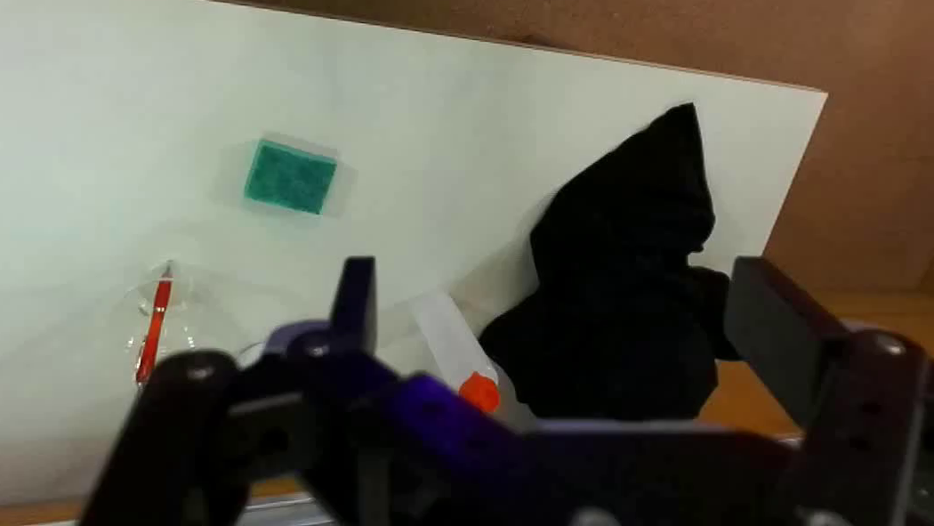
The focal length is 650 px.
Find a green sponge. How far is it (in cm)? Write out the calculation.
Location: (290, 176)
Edge pixels: (251, 167), (329, 189)
Apparent size = sqrt((329 - 251)^2 + (189 - 167)^2) = 81 px
Actual size: about 8.3 cm
Distance = focal length * actual size / apparent size = 650 * 8.3 / 81 = 66.6 cm
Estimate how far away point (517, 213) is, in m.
0.802
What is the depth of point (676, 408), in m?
0.790
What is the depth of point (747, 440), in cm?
9.3
